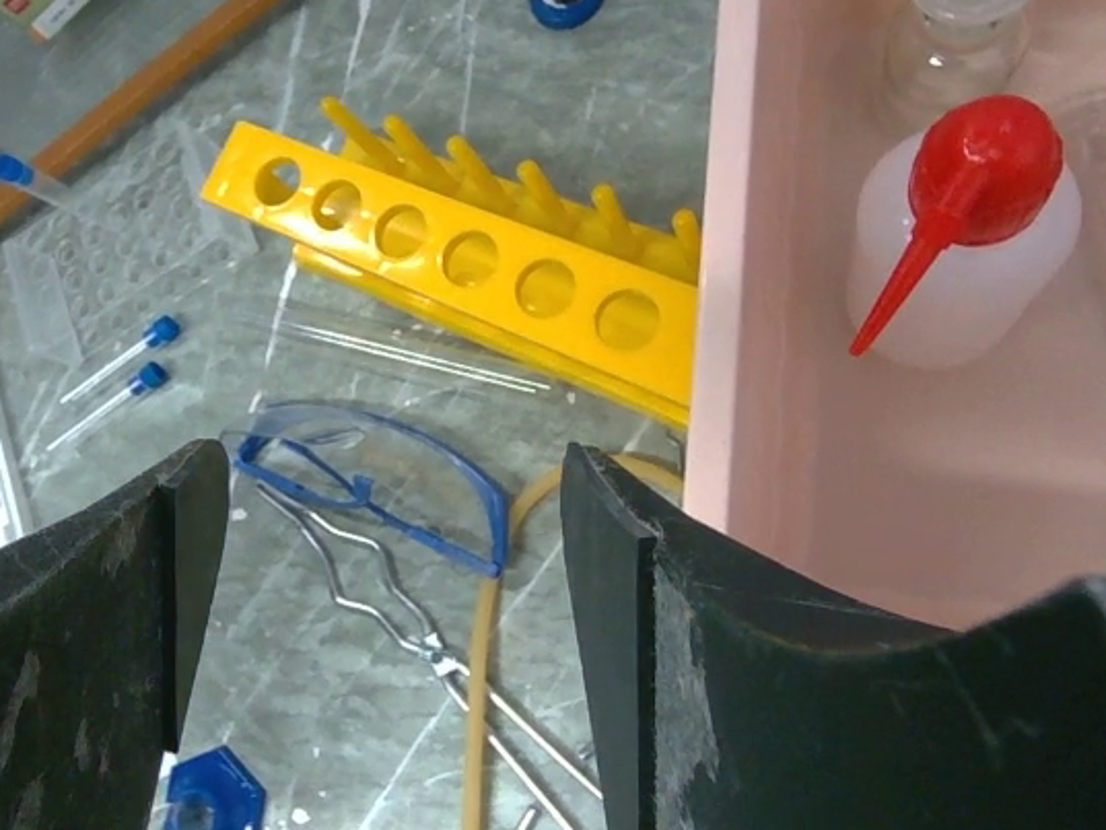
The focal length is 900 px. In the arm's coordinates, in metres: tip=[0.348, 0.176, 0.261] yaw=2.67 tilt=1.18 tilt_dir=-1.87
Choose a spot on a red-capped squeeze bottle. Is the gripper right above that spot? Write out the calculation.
Red-capped squeeze bottle: at (966, 217)
Spot straight below the gripper: (640, 548)
Gap right in the picture ≈ 0.110 m
Gap up in the picture ≈ 0.074 m
Picture right, in the arm's axes = (cos(yaw), sin(yaw)) = (cos(2.67), sin(2.67)) = (-0.891, 0.454)
Picture up, in the arm's axes = (-sin(yaw), cos(yaw)) = (-0.454, -0.891)
Move = gap right × picture right + gap up × picture up = 0.110 × (-0.891, 0.454) + 0.074 × (-0.454, -0.891) = (-0.132, -0.016) m
Goal = tip + move = (0.348, 0.176) + (-0.132, -0.016) = (0.216, 0.160) m
Distance to move = √((-0.132)² + (-0.016)²) = 0.133 m
Lined up (within 0.02 m)? 0.133 ≥ 0.02, so no
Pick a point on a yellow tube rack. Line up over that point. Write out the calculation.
Yellow tube rack: at (524, 268)
Spot straight below the gripper: (640, 548)
Gap right in the picture ≈ -0.021 m
Gap up in the picture ≈ 0.095 m
Picture right, in the arm's axes = (cos(yaw), sin(yaw)) = (cos(2.67), sin(2.67)) = (-0.891, 0.454)
Picture up, in the arm's axes = (-sin(yaw), cos(yaw)) = (-0.454, -0.891)
Move = gap right × picture right + gap up × picture up = -0.021 × (-0.891, 0.454) + 0.095 × (-0.454, -0.891) = (-0.024, -0.094) m
Goal = tip + move = (0.348, 0.176) + (-0.024, -0.094) = (0.324, 0.082) m
Distance to move = √((-0.024)² + (-0.094)²) = 0.097 m
Lined up before moving (within 0.02 m)? 0.097 ≥ 0.02, so no
